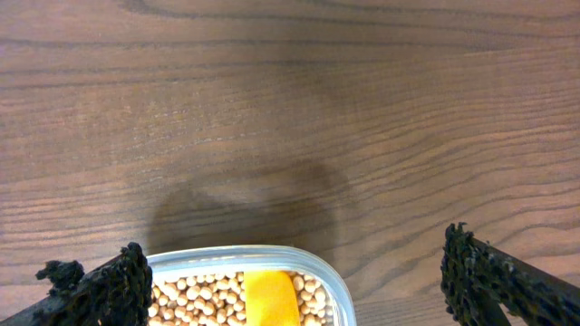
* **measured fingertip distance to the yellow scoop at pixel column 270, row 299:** 8.6 centimetres.
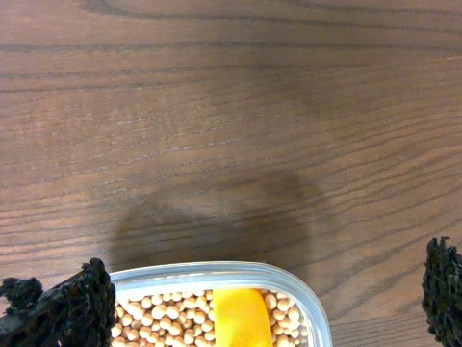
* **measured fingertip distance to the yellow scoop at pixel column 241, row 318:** 8.3 centimetres.
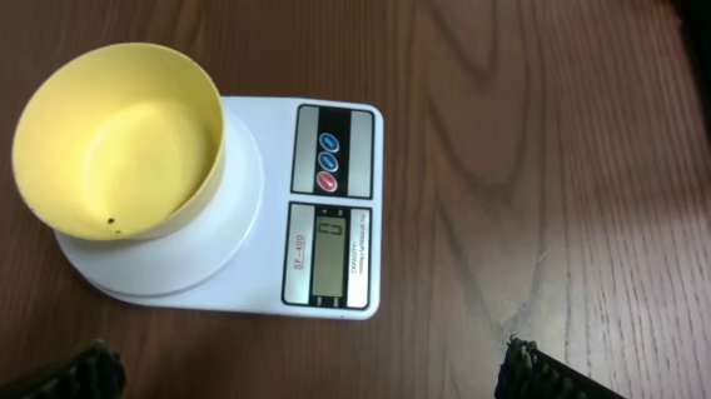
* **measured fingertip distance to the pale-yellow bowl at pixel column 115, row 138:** 23.3 centimetres.
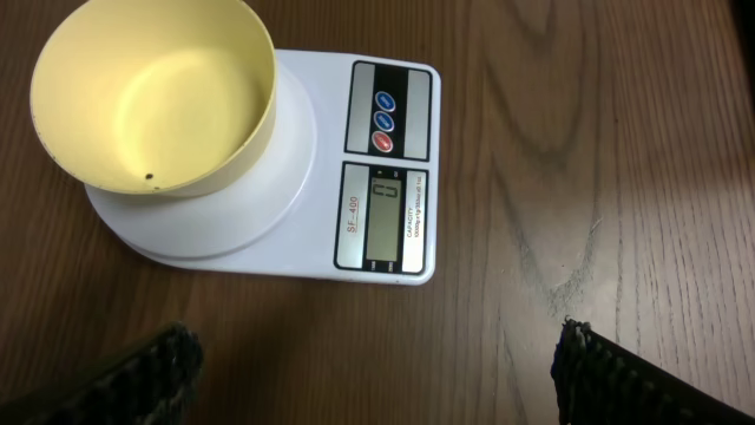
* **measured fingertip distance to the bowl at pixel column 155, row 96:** 21.5 centimetres.
